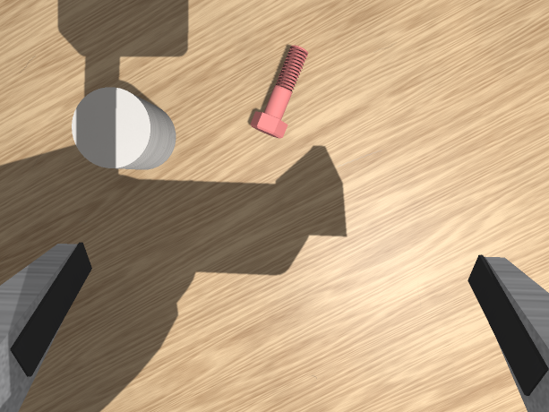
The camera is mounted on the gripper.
- Distance between the cylinder seen at (x=122, y=131) and the bolt seen at (x=280, y=95) please
Measure in inches. A rough figure will do.
= 4
- For this image, determine the depth of the cylinder seen at (x=122, y=131). Measure in inches. A rough figure will do.
= 8
- Tell me how far it is between pixel (x=227, y=208) and pixel (x=167, y=373). Measure in inches. A rough figure will do.
= 5
- In this picture, how far from the camera is the bolt seen at (x=280, y=95) in inches? A rough figure will do.
= 9
- How far into the scene is pixel (x=167, y=373), counting from the camera in inches? A rough figure will do.
= 10
- How far is it from pixel (x=471, y=306) over to pixel (x=522, y=16) in inches? A rough figure will do.
= 7
- If I'm looking through this camera, how far away is pixel (x=227, y=208) in inches? A rough figure will do.
= 10
- If you measured straight from pixel (x=175, y=211) to pixel (x=458, y=80) with a ruler, what would you get in inches? A rough figure will do.
= 8
